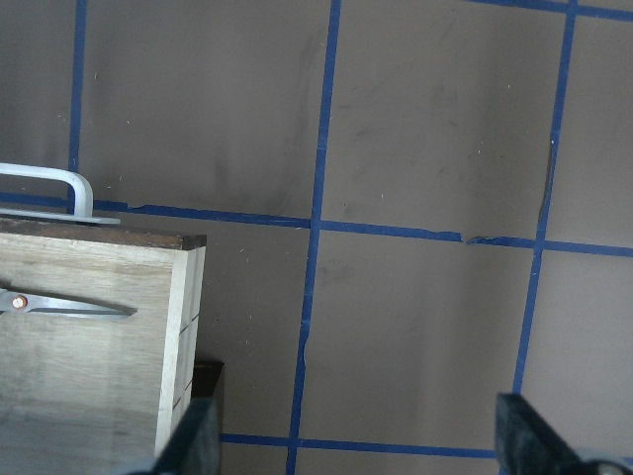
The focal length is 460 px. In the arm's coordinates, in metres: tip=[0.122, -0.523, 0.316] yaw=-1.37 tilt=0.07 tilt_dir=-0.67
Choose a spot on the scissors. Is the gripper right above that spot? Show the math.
Scissors: pixel (14, 301)
Going straight down, the gripper lands at: (316, 277)
Offset right in the image ~ -0.230 m
Offset up in the image ~ 0.007 m (measured parallel to the ground, though from here the point appears below the landing spot)
Image right, in the arm's axes = (cos(yaw), sin(yaw)) = (cos(-1.37), sin(-1.37)) = (0.199, -0.980)
Image up, in the arm's axes = (-sin(yaw), cos(yaw)) = (0.980, 0.199)
Move = offset right * image right + offset up * image up = -0.230 * (0.199, -0.980) + 0.007 * (0.980, 0.199) = (-0.039, 0.227) m
Target = tip + move = (0.122, -0.523) + (-0.039, 0.227) = (0.083, -0.296) m
Length of the move = sqrt((-0.039)**2 + 0.227**2) = 0.230 m
Lined up (within 0.02 m)? 0.230 >= 0.02, so no
